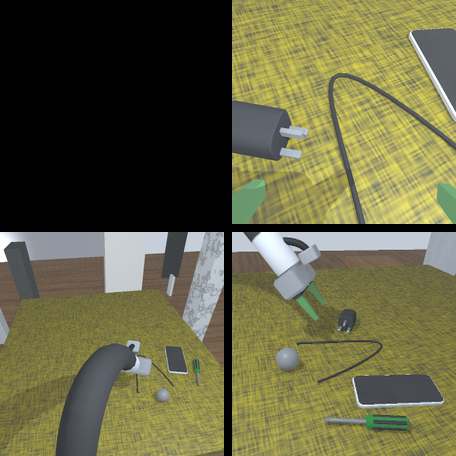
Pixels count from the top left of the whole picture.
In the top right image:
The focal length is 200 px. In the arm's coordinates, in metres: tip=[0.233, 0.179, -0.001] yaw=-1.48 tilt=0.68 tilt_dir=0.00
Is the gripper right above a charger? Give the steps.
Charger: pixel (257, 131)
Spot straight below the gripper: (343, 208)
Gap right in the picture: about -0.068 m
Gap up in the picture: about 0.046 m
Picture right, in the arm's axes = (cos(yaw), sin(yaw)) = (cos(-1.48), sin(-1.48)) = (0.091, -0.996)
Picture up, in the arm's axes = (-sin(yaw), cos(yaw)) = (0.996, 0.091)
Move = gap right * picture right + gap up * picture up = -0.068 * (0.091, -0.996) + 0.046 * (0.996, 0.091) = (0.040, 0.072) m
Target = tip + move = (0.233, 0.179) + (0.040, 0.072) = (0.273, 0.251) m
Length of the move = sqrt(0.040^2 + 0.072^2) = 0.082 m
Lined up (within 0.02 m)? 0.082 >= 0.02, so no
